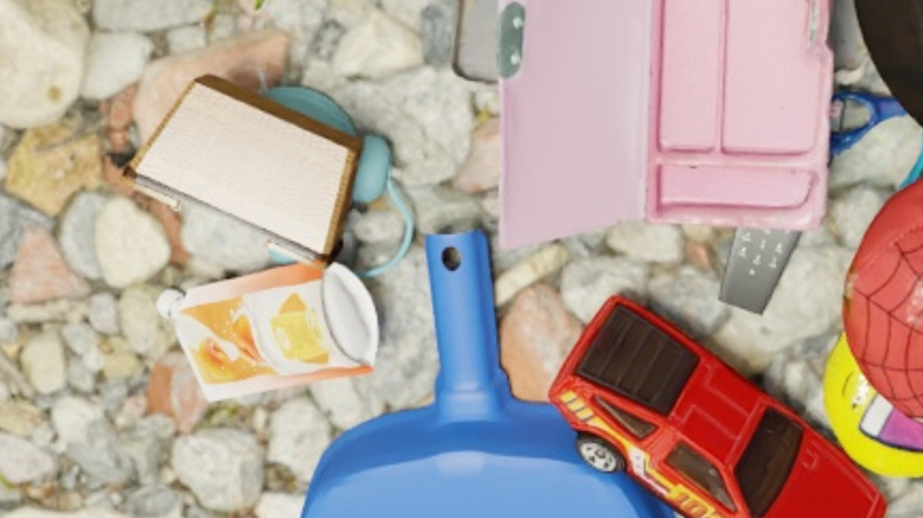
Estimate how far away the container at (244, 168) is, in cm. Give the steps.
Opposite edges: (157, 127), (349, 206)
Physical size ≈ 10.6 cm
Apparent size = sqrt((349 - 157)^2 + (206 - 127)^2) = 208 px
Focal length ≈ 1960 px
Depth = focal length * physical size / apparent size = 1960 * 10.6 / 208 = 99.9 cm
